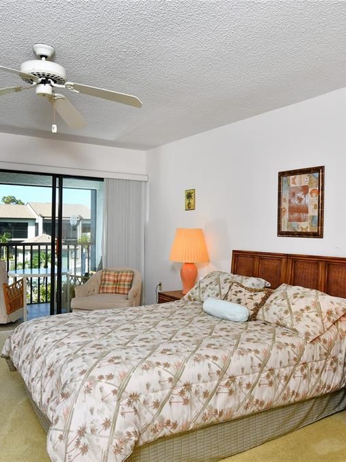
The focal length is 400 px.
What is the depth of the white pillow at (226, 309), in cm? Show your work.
Endpoints: (202, 304), (249, 316)
Real size ~ 37.6 cm
Size in the image = sqrt((249 - 202)**2 + (316 - 304)**2) = 49 px
Distance from the camera = focal length * real size / size in the image = 400 * 37.6 / 49 = 306.9 cm
